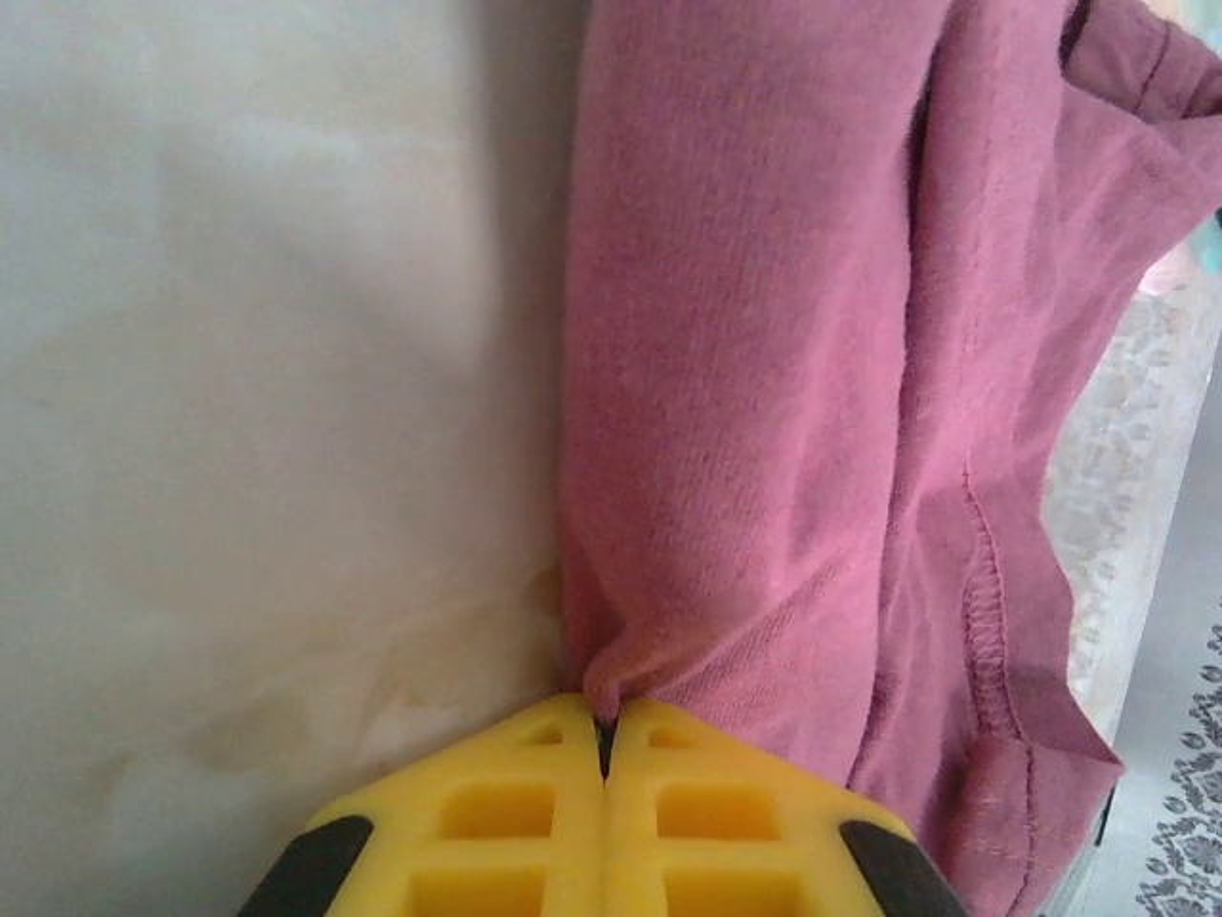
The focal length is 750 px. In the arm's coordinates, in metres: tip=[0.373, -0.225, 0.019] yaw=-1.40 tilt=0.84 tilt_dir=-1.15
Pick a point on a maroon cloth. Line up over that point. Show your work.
Maroon cloth: pixel (923, 291)
Where the gripper would land: (580, 725)
Error right in the image ≈ 0.072 m
Error up in the image ≈ 0.053 m
Image right, in the arm's axes = (cos(yaw), sin(yaw)) = (cos(-1.40), sin(-1.40)) = (0.170, -0.985)
Image up, in the arm's axes = (-sin(yaw), cos(yaw)) = (0.985, 0.170)
Move = error right × image right + error up × image up = 0.072 × (0.170, -0.985) + 0.053 × (0.985, 0.170) = (0.064, -0.062) m
Goal = tip + move = (0.373, -0.225) + (0.064, -0.062) = (0.437, -0.287) m
Distance to move = √(0.064² + (-0.062)²) = 0.089 m
Lined up before the move (within 0.02 m)? 0.089 ≥ 0.02, so no
